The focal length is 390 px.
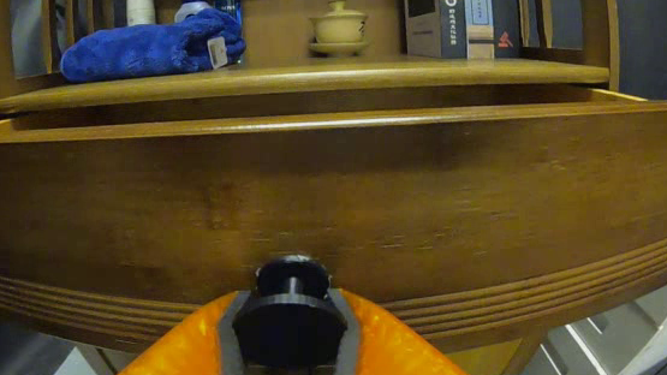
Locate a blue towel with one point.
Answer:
(153,48)

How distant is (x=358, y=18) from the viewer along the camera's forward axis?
50.5cm

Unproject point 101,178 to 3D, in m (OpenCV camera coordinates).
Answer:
(-0.091, -0.002, 0.136)

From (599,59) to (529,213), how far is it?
24.4cm

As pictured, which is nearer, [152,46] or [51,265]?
[51,265]

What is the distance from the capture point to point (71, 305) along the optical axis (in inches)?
6.39

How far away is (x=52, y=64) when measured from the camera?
1.128 ft

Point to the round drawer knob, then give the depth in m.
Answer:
[292,315], 0.119 m

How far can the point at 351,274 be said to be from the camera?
16.0 cm

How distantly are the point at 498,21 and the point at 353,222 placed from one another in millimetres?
390

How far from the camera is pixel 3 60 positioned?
0.24 m

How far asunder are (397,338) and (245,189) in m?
0.08

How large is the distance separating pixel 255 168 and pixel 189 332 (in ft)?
0.23

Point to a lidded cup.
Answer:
(338,25)

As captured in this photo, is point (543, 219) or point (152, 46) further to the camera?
point (152, 46)

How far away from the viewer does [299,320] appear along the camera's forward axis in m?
0.12

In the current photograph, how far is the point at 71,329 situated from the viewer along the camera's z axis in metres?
0.17

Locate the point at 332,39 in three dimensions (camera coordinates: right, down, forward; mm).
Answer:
(2, -237, 515)

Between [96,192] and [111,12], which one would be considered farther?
[111,12]

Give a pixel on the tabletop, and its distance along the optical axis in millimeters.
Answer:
(303, 79), 277 millimeters

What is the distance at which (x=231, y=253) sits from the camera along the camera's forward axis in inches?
6.01
